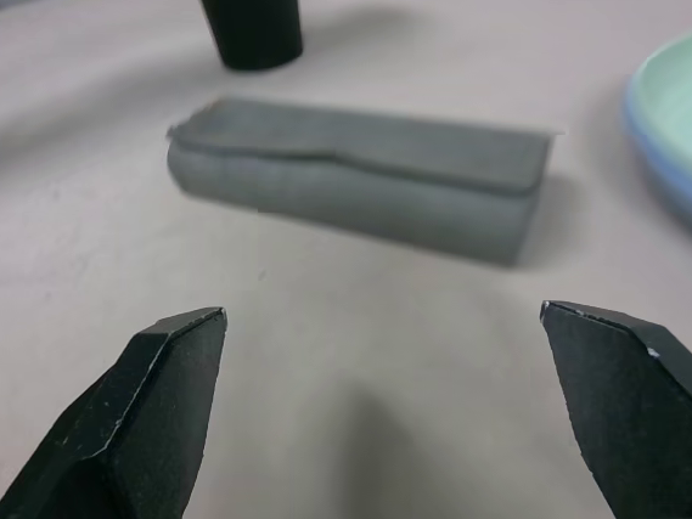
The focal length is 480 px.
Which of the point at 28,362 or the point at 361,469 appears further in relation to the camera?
the point at 28,362

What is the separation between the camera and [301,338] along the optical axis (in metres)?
0.15

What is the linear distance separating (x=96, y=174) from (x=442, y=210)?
0.607 feet

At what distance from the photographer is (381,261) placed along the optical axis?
17.7 cm

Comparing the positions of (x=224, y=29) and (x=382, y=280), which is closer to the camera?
(x=382, y=280)

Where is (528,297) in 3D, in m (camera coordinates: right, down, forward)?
(0.060, 0.012, 0.159)

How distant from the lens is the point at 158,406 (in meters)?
0.07

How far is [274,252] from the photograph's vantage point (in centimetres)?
18.8

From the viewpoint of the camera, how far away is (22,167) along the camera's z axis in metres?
0.26

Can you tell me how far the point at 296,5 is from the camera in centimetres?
31.0

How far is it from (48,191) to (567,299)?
24.4 cm

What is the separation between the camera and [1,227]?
0.727ft

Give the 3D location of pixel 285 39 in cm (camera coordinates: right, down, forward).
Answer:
(-3.9, -14.3, 31.2)

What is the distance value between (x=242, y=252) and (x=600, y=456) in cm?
14.3

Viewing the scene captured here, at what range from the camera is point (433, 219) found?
167mm

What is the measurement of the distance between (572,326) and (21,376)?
0.549ft

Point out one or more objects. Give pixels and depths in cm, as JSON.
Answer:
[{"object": "light blue plate", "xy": [652, 131], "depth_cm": 16.0}]

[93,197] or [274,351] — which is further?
[93,197]
